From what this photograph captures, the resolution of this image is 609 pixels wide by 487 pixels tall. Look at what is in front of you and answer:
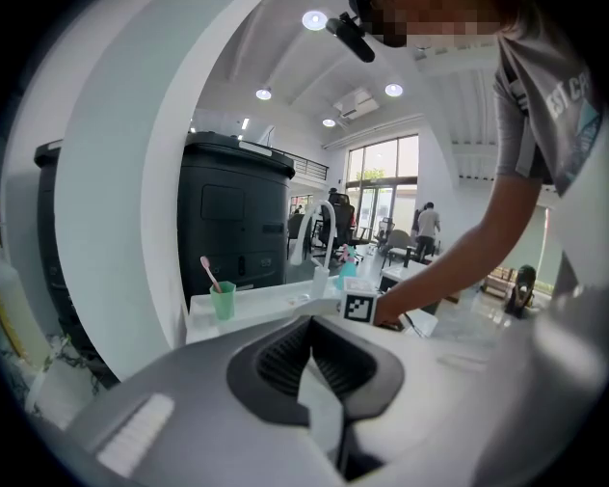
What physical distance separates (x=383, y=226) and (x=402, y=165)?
2.422 meters

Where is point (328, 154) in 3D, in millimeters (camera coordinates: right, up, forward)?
(1163, 4422, 6480)

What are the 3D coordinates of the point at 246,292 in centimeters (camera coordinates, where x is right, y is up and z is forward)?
(-20.2, -17.1, 47.0)

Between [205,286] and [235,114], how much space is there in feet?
21.182

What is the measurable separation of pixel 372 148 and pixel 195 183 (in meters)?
6.666

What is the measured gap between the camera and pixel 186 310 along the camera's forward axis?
1.310ft

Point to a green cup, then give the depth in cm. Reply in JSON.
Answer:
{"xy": [223, 298], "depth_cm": 33.7}

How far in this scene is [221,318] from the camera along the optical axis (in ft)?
1.152

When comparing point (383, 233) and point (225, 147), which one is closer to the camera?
point (225, 147)

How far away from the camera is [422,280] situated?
235mm

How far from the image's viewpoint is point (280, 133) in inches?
199.32

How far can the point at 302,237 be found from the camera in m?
0.367

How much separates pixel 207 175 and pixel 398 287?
65.1cm

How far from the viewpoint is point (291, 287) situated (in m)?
0.559

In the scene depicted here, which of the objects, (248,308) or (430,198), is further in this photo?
(430,198)

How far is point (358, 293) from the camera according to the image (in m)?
0.250

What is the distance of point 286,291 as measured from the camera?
1.772 feet

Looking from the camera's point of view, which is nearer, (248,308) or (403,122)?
(248,308)
